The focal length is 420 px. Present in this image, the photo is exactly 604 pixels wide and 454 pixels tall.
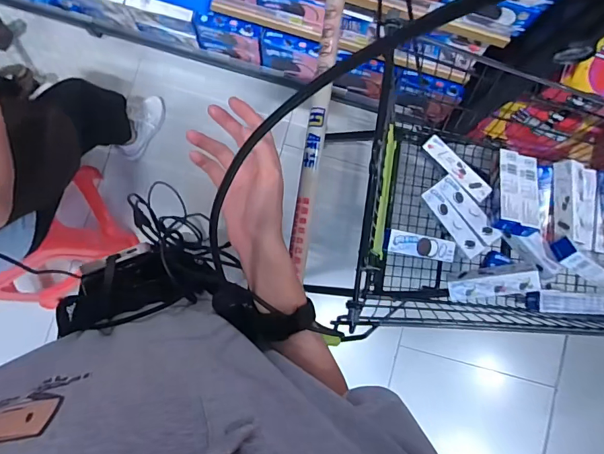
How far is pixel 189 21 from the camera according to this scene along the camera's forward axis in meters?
1.304

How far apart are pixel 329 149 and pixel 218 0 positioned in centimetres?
63.0

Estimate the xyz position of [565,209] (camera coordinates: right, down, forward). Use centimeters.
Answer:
(68.4, -4.7, 108.4)

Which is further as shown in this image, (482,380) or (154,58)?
(482,380)

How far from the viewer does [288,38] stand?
1.273m

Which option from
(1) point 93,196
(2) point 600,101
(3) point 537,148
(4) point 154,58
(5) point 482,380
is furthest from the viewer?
(5) point 482,380

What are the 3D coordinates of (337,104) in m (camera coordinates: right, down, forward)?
(0.133, -0.451, 1.541)

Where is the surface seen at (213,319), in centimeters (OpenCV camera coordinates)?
(-9.7, 10.1, 46.8)

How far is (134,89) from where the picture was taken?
155.0 centimetres

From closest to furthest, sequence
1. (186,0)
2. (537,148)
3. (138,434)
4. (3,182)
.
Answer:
(138,434) < (186,0) < (3,182) < (537,148)

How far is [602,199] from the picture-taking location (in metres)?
1.099

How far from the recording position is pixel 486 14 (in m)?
0.991

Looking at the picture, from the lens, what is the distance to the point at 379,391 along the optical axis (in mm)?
484

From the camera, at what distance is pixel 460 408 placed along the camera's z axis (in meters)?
1.817

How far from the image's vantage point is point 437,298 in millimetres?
1129

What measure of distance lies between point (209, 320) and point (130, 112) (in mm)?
1282

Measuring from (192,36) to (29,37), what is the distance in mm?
688

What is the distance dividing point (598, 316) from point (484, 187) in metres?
0.421

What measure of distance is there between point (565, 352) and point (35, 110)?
72.49 inches

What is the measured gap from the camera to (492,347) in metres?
1.712

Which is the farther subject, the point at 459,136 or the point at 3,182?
the point at 459,136

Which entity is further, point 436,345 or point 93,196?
point 436,345

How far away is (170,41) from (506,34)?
1058 mm
